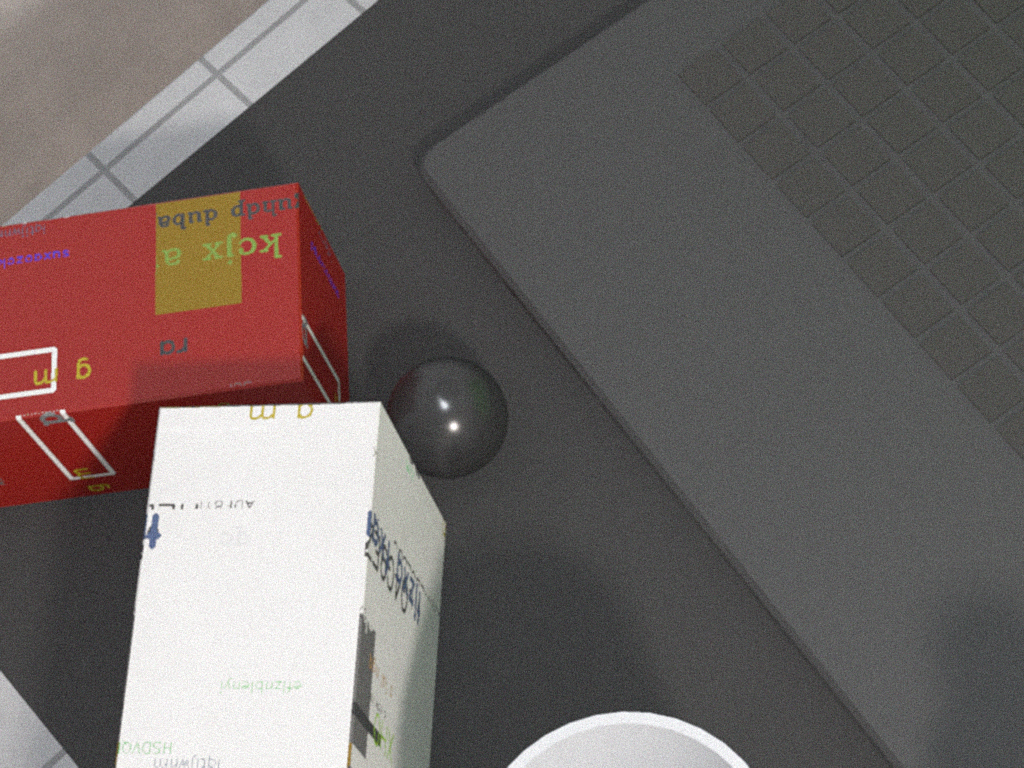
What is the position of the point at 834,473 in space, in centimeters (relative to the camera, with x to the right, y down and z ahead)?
(10.2, 2.8, 73.7)

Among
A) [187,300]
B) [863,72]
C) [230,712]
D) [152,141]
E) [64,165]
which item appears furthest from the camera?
[64,165]

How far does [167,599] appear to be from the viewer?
0.663 metres

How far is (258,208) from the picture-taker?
752mm

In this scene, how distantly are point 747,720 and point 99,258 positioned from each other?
0.253 metres

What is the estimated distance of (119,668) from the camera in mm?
764

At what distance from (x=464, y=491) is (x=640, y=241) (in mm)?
103

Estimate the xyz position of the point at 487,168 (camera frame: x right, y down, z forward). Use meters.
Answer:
(-0.008, -0.074, 0.806)

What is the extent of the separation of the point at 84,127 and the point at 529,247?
49.0 cm

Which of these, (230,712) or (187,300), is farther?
(187,300)

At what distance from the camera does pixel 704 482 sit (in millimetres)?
743

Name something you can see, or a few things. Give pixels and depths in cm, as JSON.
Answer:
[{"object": "ball", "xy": [449, 416], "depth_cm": 74.0}]

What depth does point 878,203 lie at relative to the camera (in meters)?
0.773

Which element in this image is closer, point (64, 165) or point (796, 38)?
point (796, 38)

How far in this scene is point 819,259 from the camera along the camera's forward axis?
2.524 ft

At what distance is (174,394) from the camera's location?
2.389ft

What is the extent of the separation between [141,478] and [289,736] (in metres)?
0.169

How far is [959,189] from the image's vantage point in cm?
77.0
